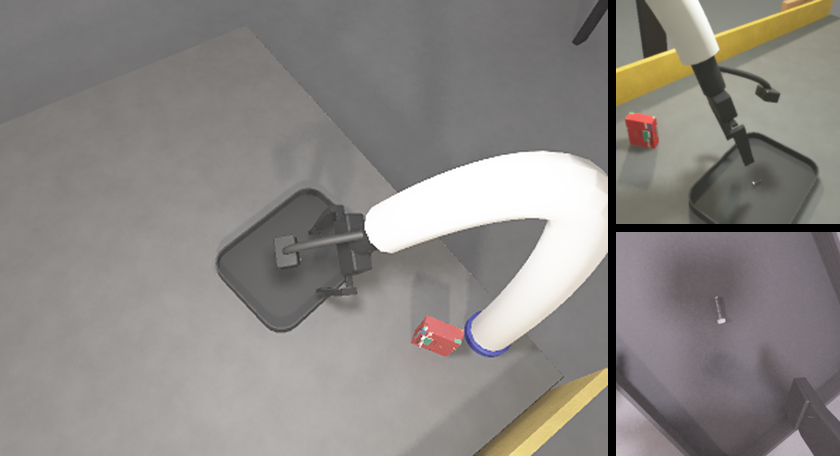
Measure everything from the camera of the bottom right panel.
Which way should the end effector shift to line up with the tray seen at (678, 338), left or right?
Left
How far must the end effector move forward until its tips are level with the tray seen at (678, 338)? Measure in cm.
8.0 centimeters
